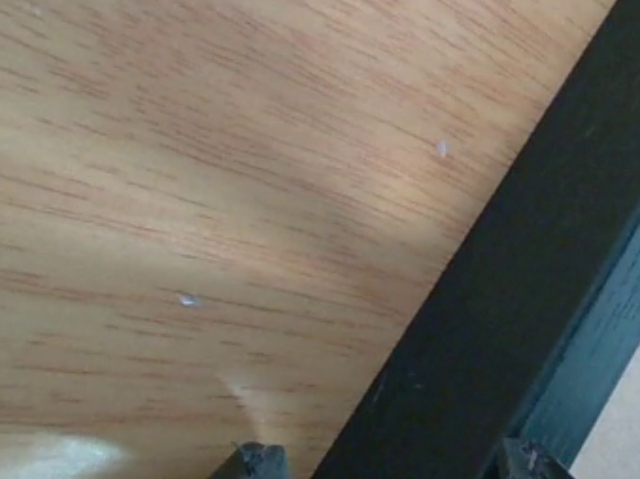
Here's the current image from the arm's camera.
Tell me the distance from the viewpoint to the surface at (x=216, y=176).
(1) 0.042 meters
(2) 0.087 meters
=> 2
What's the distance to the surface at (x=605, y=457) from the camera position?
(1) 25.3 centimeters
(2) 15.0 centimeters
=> 2
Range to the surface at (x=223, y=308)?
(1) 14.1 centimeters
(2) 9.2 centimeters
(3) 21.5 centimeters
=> 2
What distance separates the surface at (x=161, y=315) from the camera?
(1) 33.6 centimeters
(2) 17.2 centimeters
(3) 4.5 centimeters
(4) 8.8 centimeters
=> 4
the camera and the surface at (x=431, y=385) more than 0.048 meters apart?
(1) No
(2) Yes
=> 2
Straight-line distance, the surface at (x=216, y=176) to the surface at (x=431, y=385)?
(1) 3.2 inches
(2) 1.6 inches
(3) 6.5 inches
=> 2
